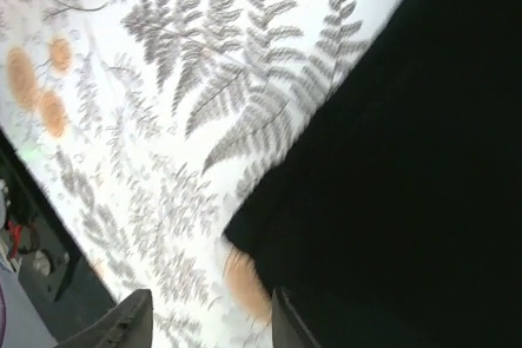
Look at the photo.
Counting only the direction the gripper points, the underwear at <451, 164> is ahead of the jaw tips by 19 millimeters.
The underwear at <451, 164> is positioned to the gripper's right.
